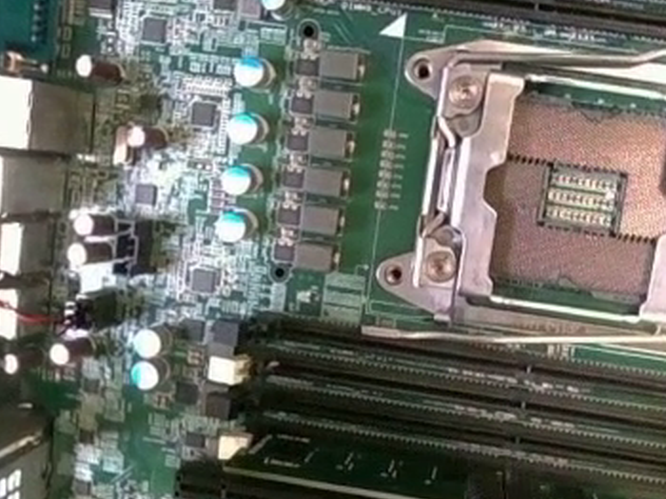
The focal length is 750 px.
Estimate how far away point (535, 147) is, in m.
0.198
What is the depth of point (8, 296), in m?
0.200
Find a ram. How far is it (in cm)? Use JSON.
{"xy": [392, 469], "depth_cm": 19.7}
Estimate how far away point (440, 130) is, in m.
0.198
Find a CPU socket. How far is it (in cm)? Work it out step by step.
Pixel: (583, 197)
Edge pixels: (573, 340), (595, 55)
Span in the image = sqrt((595 - 573)**2 + (340 - 55)**2) = 286 px
Actual span ~ 7.5 cm
Distance from the camera = focal length * actual span / span in the image = 750 * 7.5 / 286 = 19.7 cm
